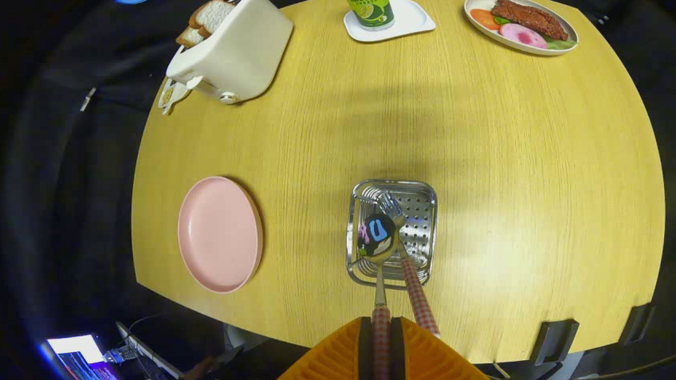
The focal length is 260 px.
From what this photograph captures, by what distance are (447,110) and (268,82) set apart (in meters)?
0.30

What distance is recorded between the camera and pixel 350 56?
379 millimetres

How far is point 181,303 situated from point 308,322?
35.3 centimetres

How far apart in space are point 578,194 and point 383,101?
296mm

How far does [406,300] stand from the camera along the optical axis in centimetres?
28.6

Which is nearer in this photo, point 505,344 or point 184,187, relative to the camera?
point 505,344

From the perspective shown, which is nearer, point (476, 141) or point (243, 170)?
point (476, 141)

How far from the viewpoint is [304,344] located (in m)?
0.34

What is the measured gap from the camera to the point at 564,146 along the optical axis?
9.21 inches

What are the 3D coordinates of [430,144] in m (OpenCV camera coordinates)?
(0.112, -0.067, 0.306)

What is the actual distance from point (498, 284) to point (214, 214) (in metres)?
0.45

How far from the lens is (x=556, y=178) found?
9.27 inches

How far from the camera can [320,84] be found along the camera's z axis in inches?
15.28

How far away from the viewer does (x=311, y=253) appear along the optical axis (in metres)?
0.35

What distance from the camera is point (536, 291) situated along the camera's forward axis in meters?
0.22

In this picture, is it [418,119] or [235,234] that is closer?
[418,119]

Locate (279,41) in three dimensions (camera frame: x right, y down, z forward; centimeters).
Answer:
(-12.4, -32.3, 40.8)

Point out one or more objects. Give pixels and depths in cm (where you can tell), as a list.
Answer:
- food plate [520,21]
- table [528,186]: 24.9 cm
- fork [410,277]
- toaster [236,48]: 32.0 cm
- pink plate [219,233]: 41.9 cm
- wire cutlery holder [418,232]
